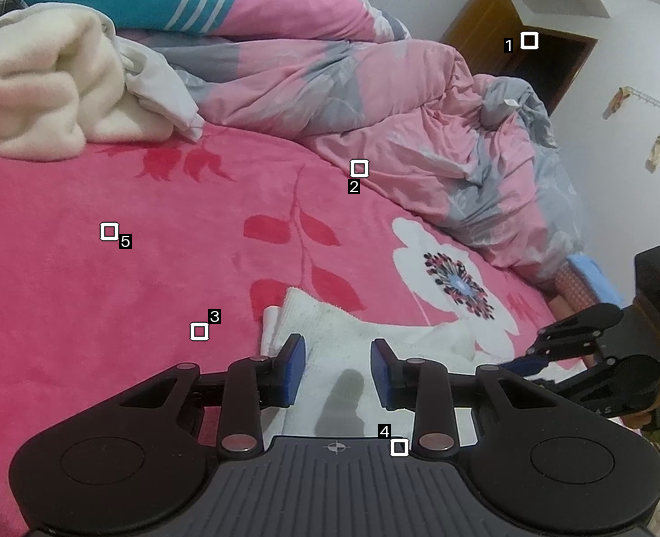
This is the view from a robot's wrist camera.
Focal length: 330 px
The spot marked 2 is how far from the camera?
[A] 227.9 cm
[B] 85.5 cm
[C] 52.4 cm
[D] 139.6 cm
[C]
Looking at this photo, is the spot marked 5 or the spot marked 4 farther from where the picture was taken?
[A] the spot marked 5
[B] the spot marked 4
[A]
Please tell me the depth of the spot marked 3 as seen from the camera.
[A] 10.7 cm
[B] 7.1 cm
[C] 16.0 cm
[C]
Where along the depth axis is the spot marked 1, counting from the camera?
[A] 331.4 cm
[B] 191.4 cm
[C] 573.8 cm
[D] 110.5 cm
[B]
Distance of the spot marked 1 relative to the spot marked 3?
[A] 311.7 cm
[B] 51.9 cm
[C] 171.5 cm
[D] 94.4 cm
[A]
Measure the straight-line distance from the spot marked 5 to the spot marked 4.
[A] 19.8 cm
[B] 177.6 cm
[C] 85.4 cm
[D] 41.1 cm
[A]
